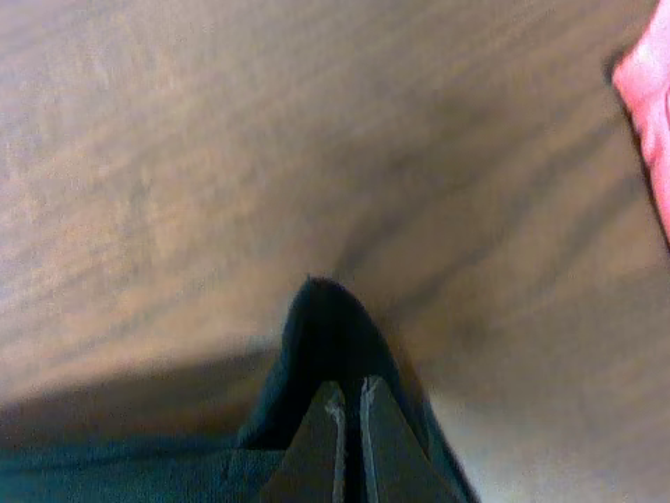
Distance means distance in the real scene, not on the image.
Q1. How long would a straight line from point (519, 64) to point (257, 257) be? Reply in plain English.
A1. 12.1 cm or so.

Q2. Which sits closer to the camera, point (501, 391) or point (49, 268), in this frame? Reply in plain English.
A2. Point (501, 391) is the nearer one.

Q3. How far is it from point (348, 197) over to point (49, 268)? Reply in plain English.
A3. Around 12.5 cm, point to point.

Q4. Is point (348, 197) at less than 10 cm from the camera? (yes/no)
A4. no

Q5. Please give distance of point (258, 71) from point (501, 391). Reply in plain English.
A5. I'd say 15.2 cm.

